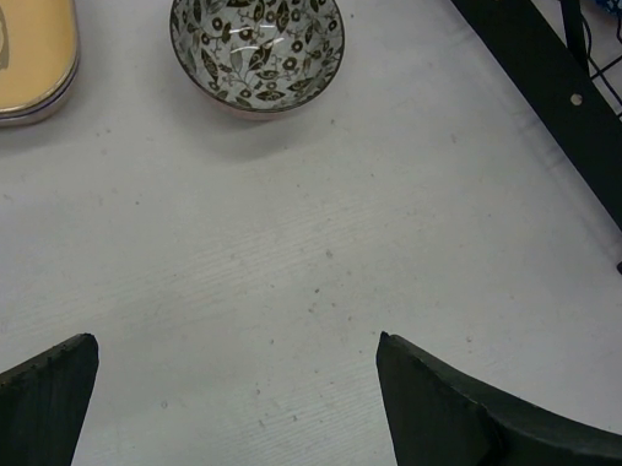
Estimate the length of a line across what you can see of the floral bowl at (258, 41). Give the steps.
True size ≈ 11.2 cm
Opposite edges: (176, 53), (342, 53)
Apparent size = 342 - 176 = 166 px
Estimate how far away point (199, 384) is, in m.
0.332
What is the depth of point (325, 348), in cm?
34.7
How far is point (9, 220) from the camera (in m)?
0.332
